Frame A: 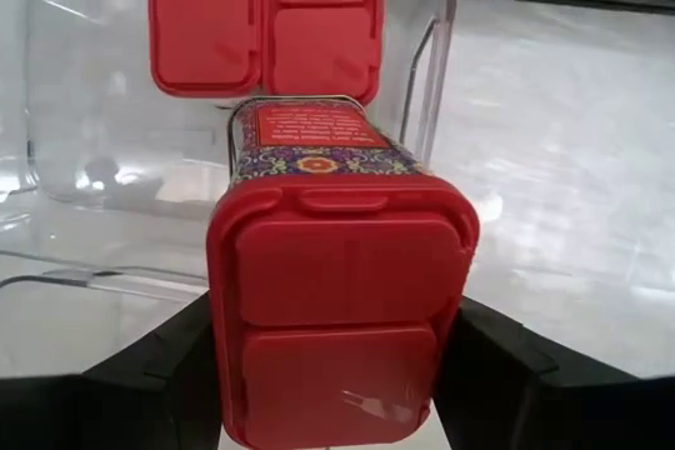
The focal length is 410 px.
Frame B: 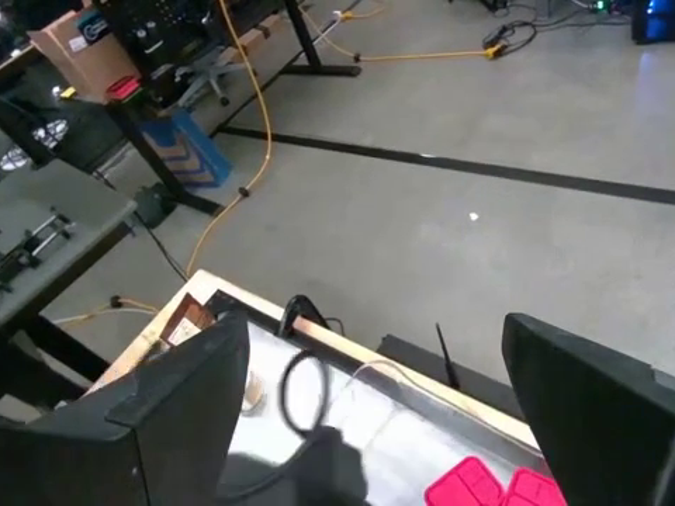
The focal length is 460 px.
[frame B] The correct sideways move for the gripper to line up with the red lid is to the right.
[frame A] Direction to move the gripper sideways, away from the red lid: right.
